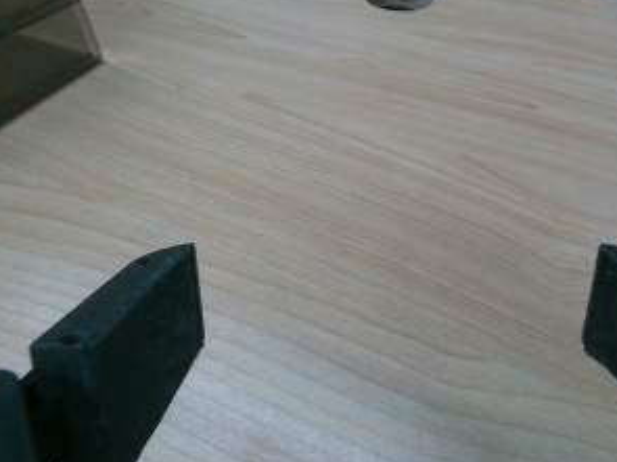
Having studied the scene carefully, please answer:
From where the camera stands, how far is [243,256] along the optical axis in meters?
0.172

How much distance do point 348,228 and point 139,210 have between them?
0.085 metres

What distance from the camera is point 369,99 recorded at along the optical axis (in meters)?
0.236

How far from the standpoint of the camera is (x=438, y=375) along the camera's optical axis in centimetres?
13.7

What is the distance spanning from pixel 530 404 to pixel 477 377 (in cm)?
1.7

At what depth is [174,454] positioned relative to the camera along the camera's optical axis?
128 millimetres

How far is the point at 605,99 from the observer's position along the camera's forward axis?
9.07 inches

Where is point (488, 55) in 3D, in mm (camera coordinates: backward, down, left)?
(-263, -105, -108)

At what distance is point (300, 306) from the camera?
15.6cm

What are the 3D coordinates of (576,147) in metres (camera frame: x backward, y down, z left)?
(-0.205, -0.040, -0.128)

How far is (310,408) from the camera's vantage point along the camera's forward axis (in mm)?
133

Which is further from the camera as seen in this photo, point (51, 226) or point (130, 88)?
point (130, 88)

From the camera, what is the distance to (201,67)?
0.262 m

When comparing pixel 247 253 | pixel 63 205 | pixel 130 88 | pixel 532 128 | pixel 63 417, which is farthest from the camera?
pixel 130 88

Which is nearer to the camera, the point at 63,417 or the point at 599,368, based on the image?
the point at 63,417

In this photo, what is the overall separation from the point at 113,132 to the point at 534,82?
221 mm

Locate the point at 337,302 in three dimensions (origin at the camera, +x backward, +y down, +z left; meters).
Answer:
(-0.157, 0.025, -0.010)

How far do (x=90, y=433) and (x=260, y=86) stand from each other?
21.0 cm

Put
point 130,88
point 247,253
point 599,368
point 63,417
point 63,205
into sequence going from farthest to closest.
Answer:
point 130,88, point 63,205, point 247,253, point 599,368, point 63,417

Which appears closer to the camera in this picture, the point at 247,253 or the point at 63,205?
the point at 247,253

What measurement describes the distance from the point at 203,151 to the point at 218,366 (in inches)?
4.20

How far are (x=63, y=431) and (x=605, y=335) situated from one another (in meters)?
0.094

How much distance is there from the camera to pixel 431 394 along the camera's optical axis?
0.133m
